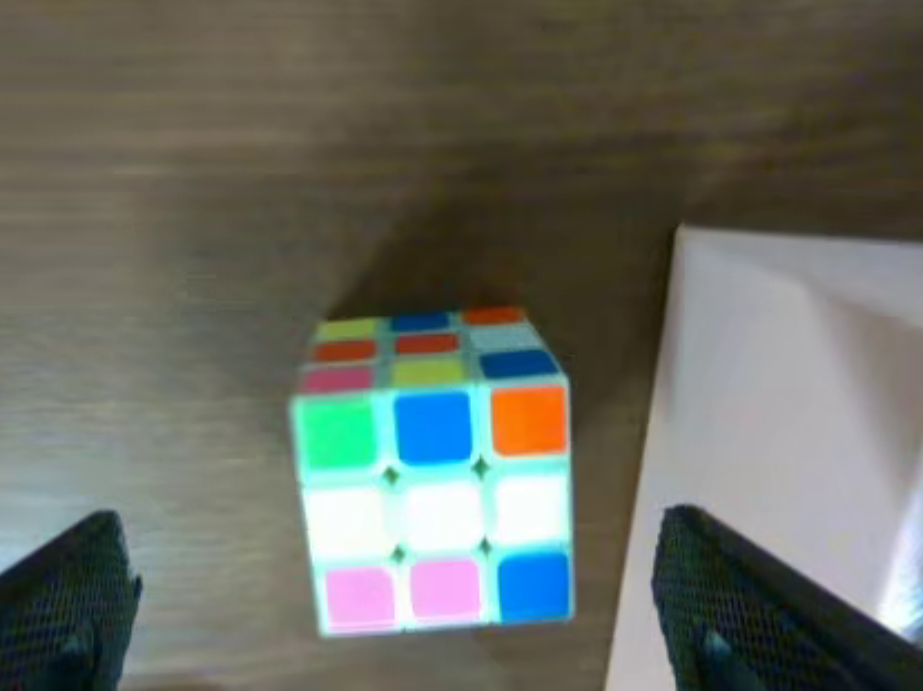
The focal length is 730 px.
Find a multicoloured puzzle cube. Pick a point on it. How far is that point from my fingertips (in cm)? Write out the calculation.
Where the fingertips would meet: pixel (394, 548), depth ≈ 9.5 cm
Multicoloured puzzle cube: pixel (431, 426), depth ≈ 15.1 cm
Forward = object depth − fingertip depth = 15.1 − 9.5 = 5.6 cm
Right of the fingertips ≈ 0.7 cm
Down from the fingertips ≈ -0.6 cm
Total distance = √(forward² + right² + down²) = √(5.6² + 0.7² + (-0.6)²) = 5.7 cm
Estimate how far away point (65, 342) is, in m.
0.21
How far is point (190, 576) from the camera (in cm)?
22.2
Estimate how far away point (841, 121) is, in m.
0.19
